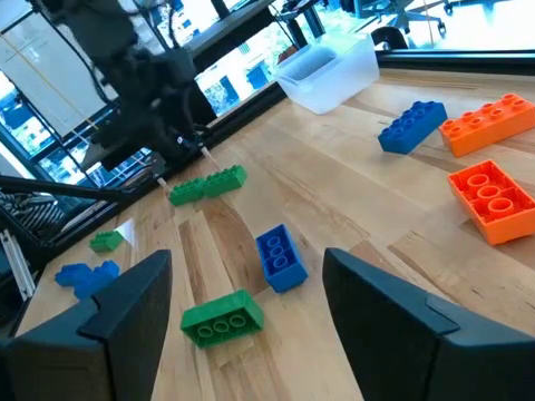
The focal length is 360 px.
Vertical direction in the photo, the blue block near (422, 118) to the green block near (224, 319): down.
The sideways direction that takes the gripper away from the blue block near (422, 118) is left.
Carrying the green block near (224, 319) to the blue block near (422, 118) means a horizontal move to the right in the frame.
